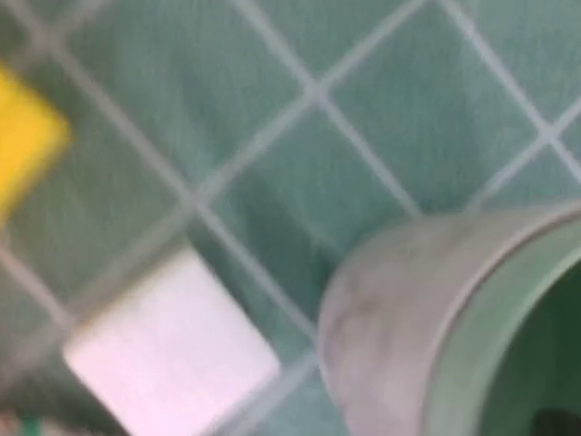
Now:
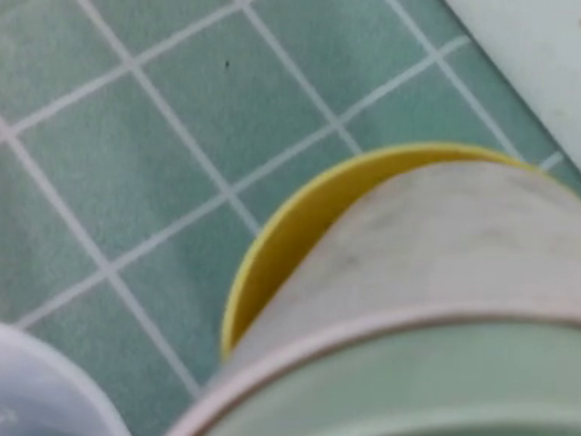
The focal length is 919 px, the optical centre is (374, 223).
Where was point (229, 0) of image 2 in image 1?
out of view
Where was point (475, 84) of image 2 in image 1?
out of view
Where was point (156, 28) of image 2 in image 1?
out of view
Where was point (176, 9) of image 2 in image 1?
out of view
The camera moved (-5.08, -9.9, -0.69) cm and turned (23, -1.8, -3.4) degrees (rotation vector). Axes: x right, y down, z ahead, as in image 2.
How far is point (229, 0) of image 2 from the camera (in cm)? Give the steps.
Same point in image 1: out of view, so can't triangulate
Depth by eye ≈ 31.5 cm
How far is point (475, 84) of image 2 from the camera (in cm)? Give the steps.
Same point in image 1: out of view, so can't triangulate
Depth by eye ≈ 32.4 cm
